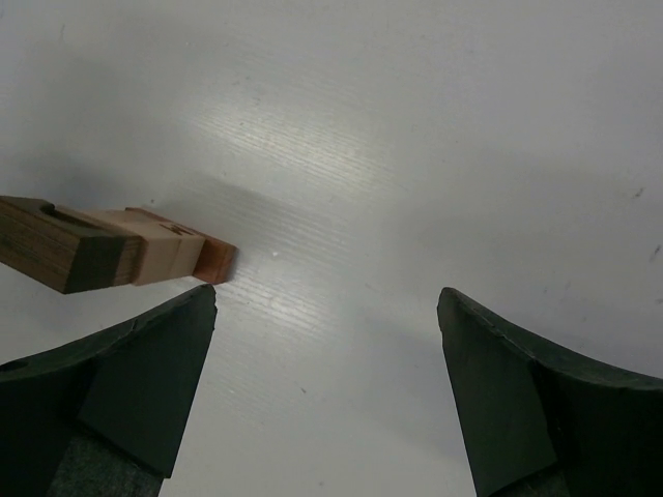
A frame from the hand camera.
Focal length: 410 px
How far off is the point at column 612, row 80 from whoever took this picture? 0.242 meters, roughly.
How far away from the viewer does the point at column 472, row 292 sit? The camera is 0.264 meters from the point at column 472, row 292.
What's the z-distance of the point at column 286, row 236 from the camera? It's 0.290 meters away.
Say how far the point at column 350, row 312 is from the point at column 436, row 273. About 0.064 meters, straight-line.
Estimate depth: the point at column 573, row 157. Approximately 0.248 meters.
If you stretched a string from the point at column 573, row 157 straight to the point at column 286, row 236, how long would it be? I'd say 0.192 meters.
